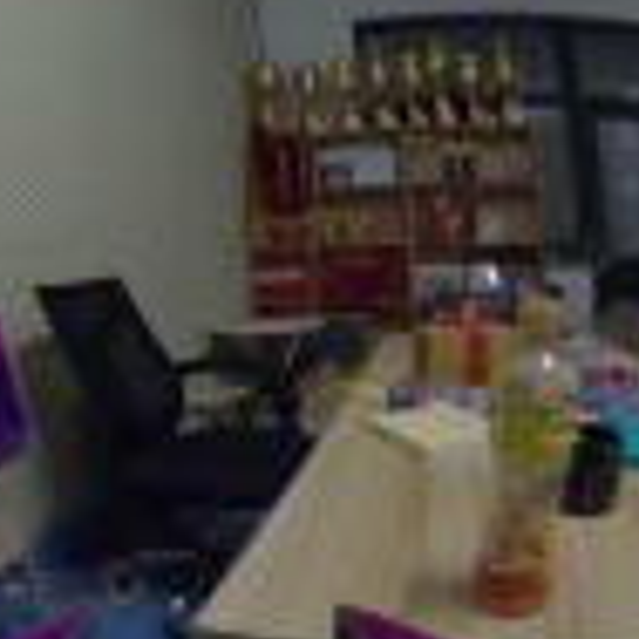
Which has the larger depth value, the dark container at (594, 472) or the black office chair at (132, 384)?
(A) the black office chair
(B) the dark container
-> A
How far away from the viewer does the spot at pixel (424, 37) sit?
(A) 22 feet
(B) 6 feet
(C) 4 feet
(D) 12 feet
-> D
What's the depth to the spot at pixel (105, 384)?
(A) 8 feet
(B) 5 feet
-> B
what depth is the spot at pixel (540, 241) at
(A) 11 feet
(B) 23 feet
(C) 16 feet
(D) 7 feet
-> A
